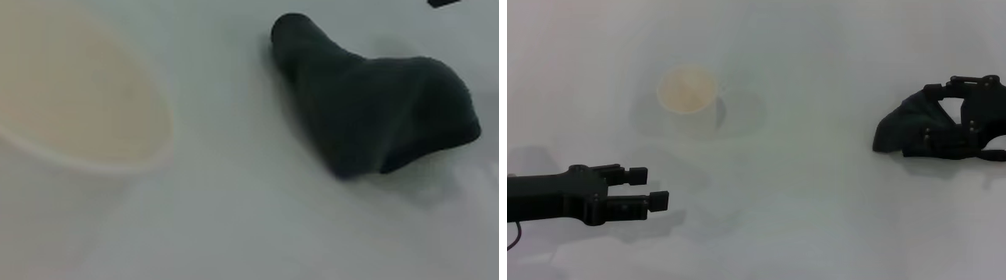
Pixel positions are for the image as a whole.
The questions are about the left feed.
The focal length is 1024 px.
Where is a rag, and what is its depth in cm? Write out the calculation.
Pixel: (376, 103)
Edge pixels: (293, 109), (431, 58)
Size in pixels = √((431 − 293)² + (109 − 58)²) = 147 px
Actual size ≈ 6.9 cm
Depth = focal length × actual size / size in pixels = 1024 × 6.9 / 147 = 48.1 cm
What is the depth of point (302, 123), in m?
0.480
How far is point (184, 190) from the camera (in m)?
0.383
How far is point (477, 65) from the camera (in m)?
0.689
